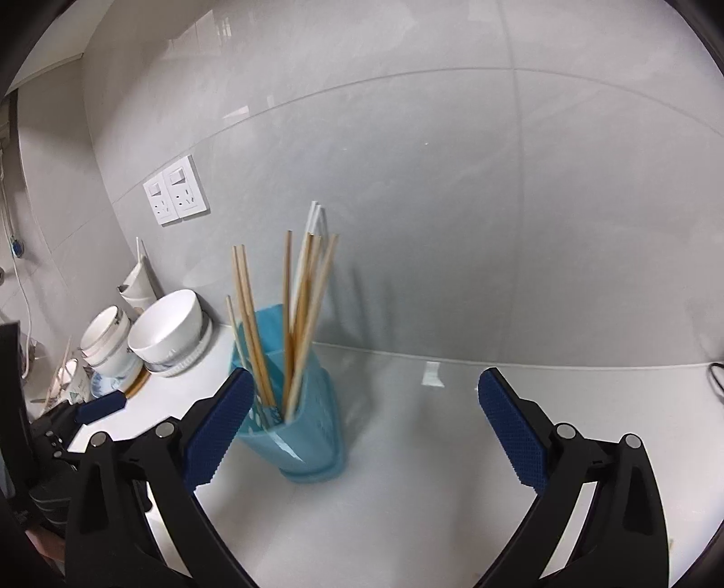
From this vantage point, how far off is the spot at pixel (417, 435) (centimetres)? 28 centimetres.
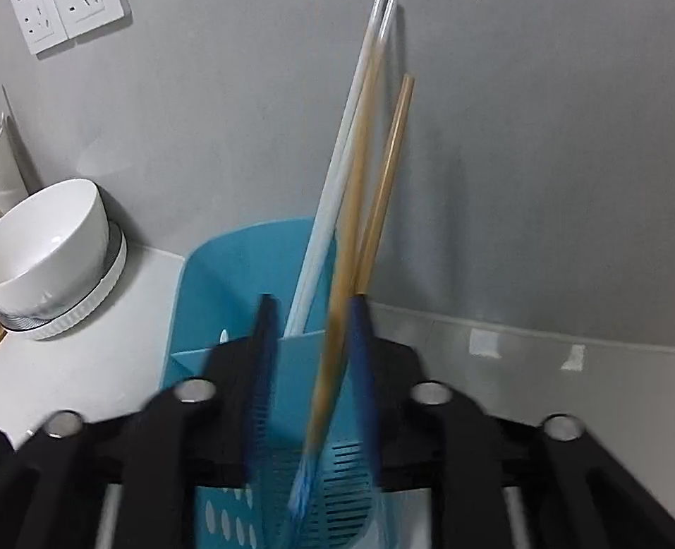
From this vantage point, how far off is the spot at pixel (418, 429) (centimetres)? 8 centimetres.
